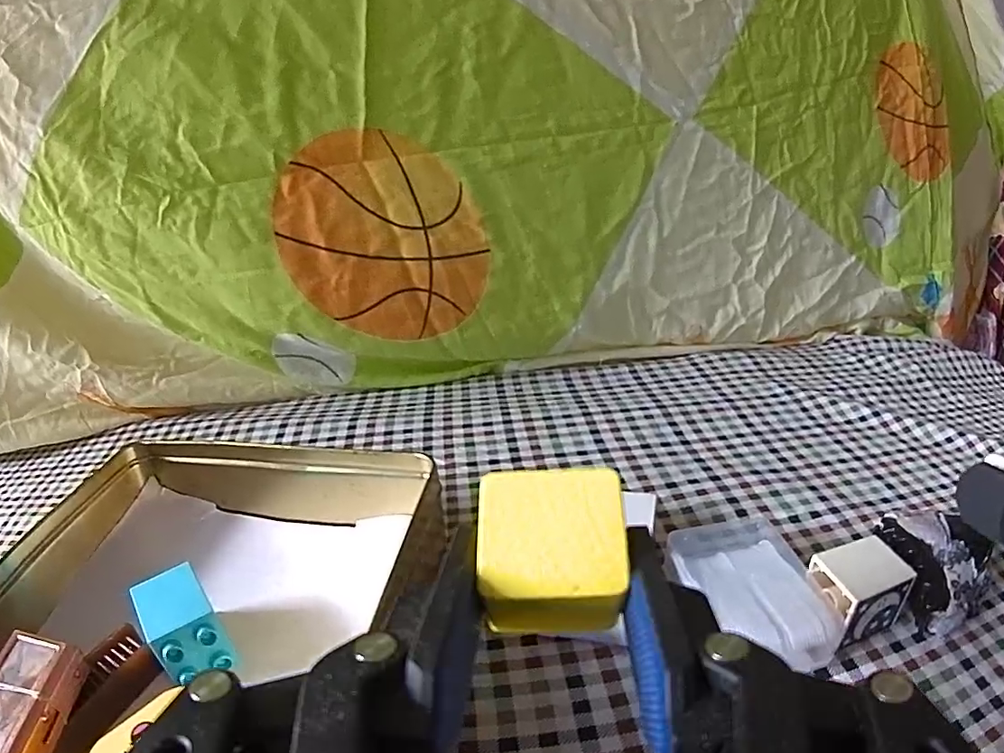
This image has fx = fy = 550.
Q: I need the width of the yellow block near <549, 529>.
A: Approximately 2.9 cm
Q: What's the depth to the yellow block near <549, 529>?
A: Approximately 10.6 cm
